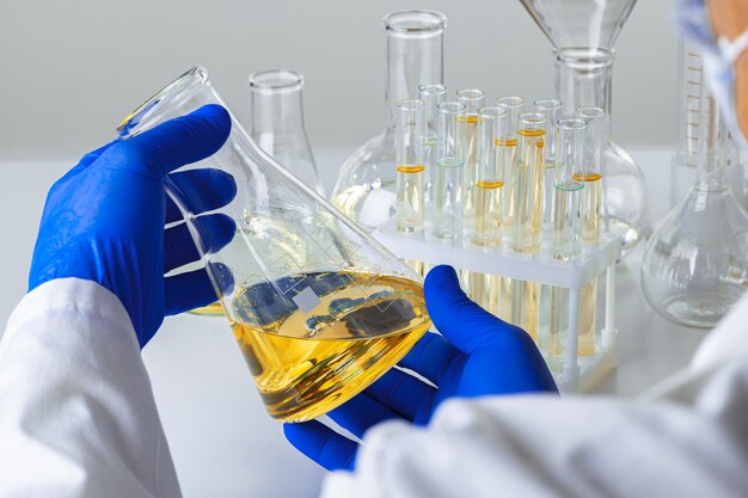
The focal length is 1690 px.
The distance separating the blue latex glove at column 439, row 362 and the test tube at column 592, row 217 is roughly 123 mm.
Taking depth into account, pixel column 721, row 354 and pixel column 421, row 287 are 305 mm apart.
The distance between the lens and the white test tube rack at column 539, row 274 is 859 mm.
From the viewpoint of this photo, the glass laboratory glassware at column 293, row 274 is 780 mm away.
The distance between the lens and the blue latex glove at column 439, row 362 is 819 mm.
